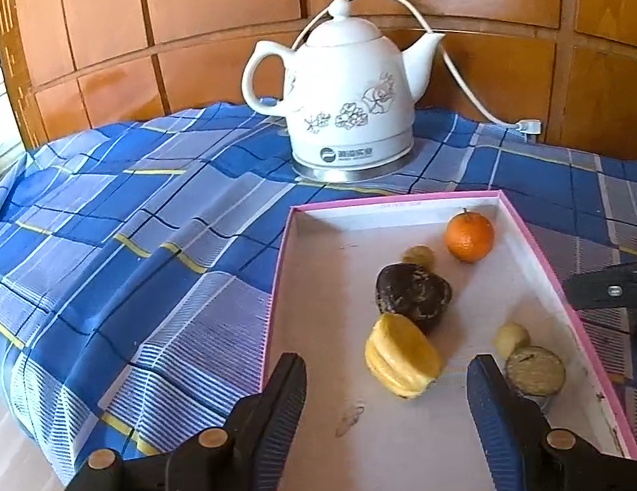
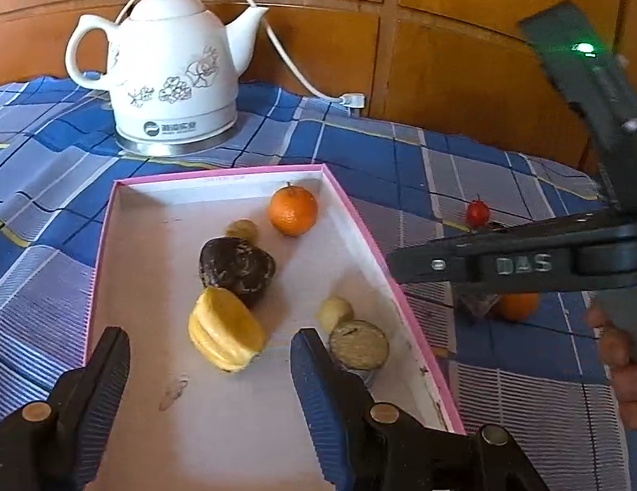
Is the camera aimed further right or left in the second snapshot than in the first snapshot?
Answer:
right
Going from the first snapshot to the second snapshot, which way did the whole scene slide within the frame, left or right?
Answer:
left
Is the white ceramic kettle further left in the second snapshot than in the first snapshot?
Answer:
yes
